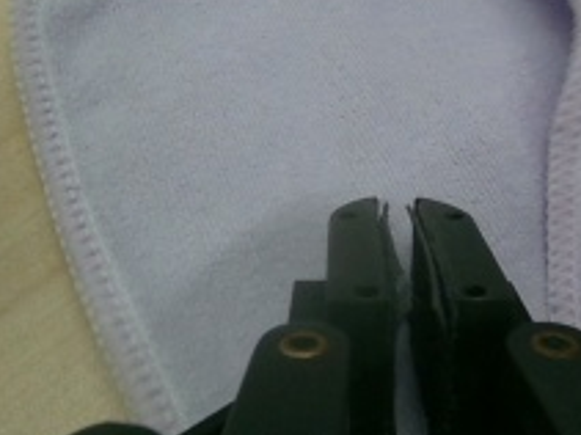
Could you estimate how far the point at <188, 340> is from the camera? 9.5 centimetres
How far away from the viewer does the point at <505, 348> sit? 6.9 centimetres
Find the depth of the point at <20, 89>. 12.7 centimetres
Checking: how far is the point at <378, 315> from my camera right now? 7.8 centimetres
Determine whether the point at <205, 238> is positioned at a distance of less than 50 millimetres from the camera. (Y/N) N
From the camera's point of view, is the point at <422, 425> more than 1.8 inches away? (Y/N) Y
